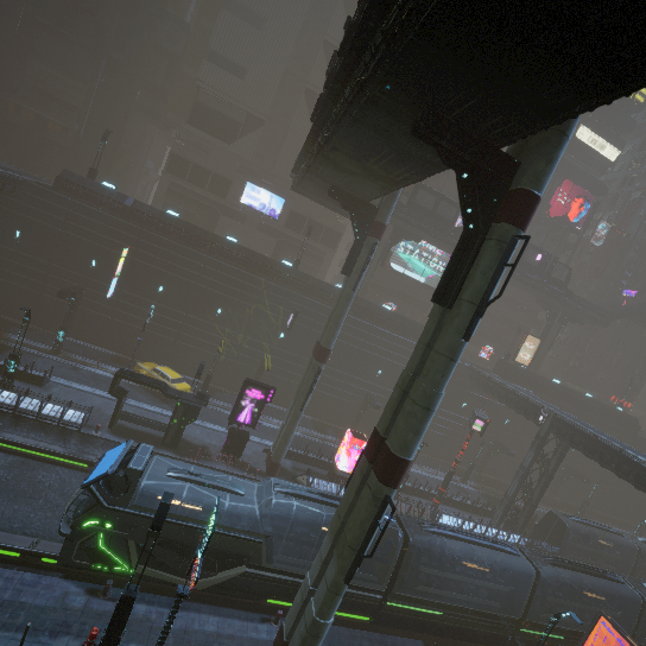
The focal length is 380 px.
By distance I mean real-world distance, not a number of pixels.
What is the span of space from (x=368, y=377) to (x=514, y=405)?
14.8 metres

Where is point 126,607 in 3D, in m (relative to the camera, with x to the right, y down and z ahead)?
(-6.45, 9.38, 12.36)

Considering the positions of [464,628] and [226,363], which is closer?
[464,628]

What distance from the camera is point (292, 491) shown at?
1695 centimetres

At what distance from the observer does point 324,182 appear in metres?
25.3

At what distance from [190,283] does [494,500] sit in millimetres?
38747

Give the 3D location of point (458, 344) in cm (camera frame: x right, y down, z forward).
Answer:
(426, 70, 1173)

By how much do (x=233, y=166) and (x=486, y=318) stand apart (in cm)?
4049

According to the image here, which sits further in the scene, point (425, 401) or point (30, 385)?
point (30, 385)

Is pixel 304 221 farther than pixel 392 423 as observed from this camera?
Yes

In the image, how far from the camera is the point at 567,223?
171 feet

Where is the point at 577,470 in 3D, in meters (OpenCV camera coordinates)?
(32.67, 19.00, 47.10)

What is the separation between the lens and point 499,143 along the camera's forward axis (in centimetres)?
1137

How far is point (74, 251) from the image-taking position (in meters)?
34.9

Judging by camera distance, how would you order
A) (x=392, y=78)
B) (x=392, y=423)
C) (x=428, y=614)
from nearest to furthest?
(x=392, y=78) < (x=392, y=423) < (x=428, y=614)

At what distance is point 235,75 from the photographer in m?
48.1

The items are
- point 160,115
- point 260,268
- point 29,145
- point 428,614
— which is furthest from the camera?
point 160,115

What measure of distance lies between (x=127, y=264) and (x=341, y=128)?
1086 inches

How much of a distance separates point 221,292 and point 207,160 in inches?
836

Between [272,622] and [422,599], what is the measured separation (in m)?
7.27

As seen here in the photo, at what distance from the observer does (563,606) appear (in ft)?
74.0

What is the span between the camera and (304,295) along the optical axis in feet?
129

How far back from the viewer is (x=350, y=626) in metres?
18.7
